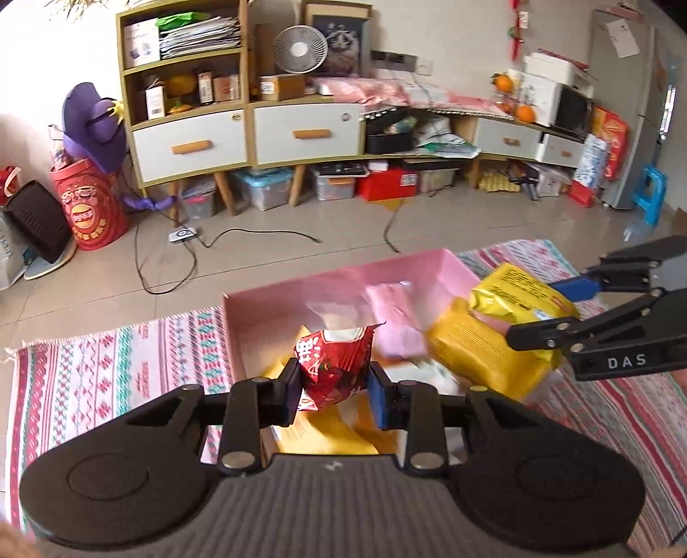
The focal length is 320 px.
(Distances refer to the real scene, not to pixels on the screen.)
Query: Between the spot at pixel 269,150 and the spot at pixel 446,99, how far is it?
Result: 73.6 centimetres
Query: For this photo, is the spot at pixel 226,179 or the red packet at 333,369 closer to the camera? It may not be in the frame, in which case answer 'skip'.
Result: the red packet at 333,369
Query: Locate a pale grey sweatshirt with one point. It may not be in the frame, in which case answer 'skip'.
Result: skip
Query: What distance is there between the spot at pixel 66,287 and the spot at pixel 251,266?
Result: 67.9 centimetres
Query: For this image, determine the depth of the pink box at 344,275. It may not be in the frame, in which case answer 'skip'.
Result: 32.4 centimetres
